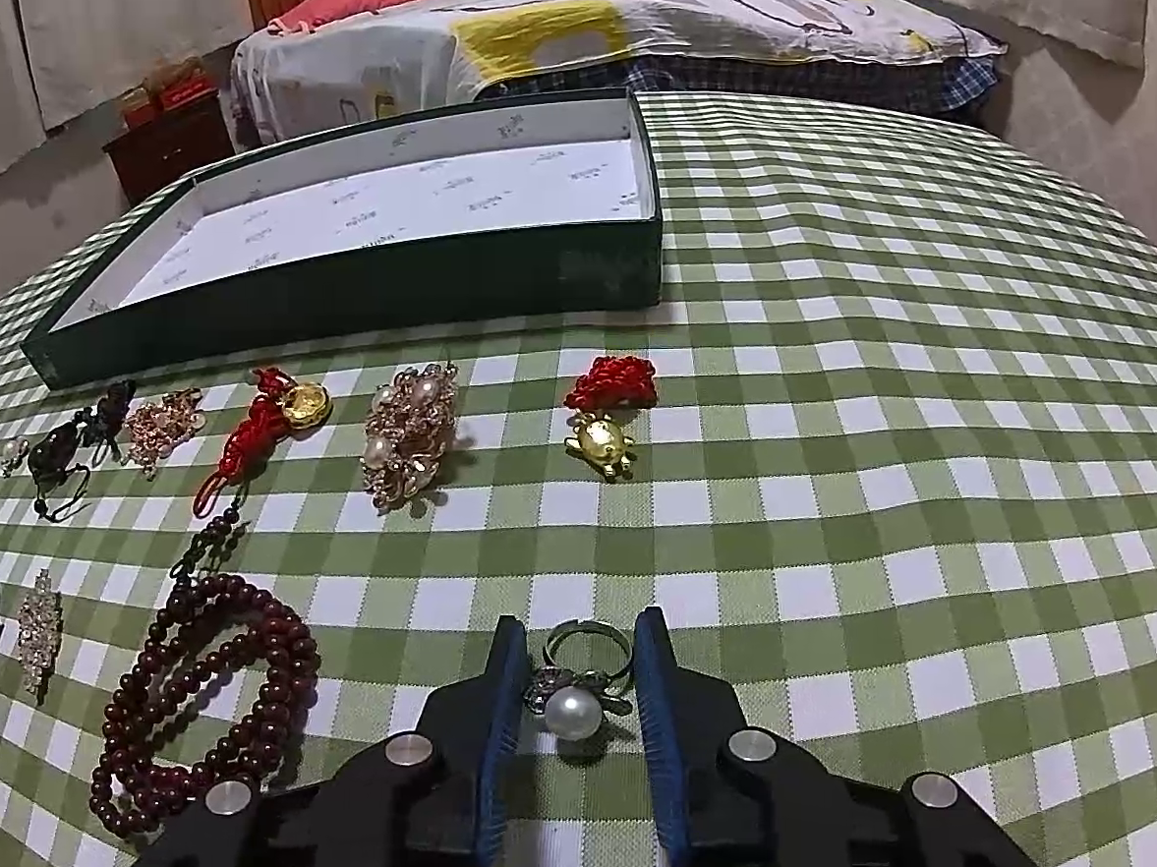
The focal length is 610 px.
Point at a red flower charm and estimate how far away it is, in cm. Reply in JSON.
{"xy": [613, 382], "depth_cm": 16.9}
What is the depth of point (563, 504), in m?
0.15
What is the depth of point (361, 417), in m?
0.19
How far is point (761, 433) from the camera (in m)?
0.17
